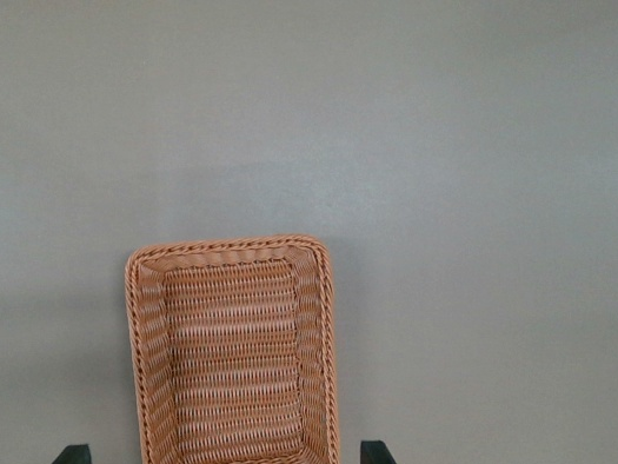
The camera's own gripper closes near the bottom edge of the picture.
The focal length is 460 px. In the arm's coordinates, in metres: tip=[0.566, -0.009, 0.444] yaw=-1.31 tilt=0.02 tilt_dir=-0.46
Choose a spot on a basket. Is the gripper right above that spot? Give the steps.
Basket: pixel (232, 315)
Where the gripper would land: (240, 297)
Error right in the picture ≈ -0.010 m
Error up in the picture ≈ -0.023 m
Picture right, in the arm's axes = (cos(yaw), sin(yaw)) = (cos(-1.31), sin(-1.31)) = (0.258, -0.966)
Picture up, in the arm's axes = (-sin(yaw), cos(yaw)) = (0.966, 0.258)
Move = error right × picture right + error up × picture up = -0.010 × (0.258, -0.966) + (-0.023) × (0.966, 0.258) = (-0.025, 0.004) m
Goal = tip + move = (0.566, -0.009) + (-0.025, 0.004) = (0.541, -0.005) m
Distance to move = √((-0.025)² + 0.004²) = 0.025 m
Lined up (within 0.02 m)? 0.025 ≥ 0.02, so no
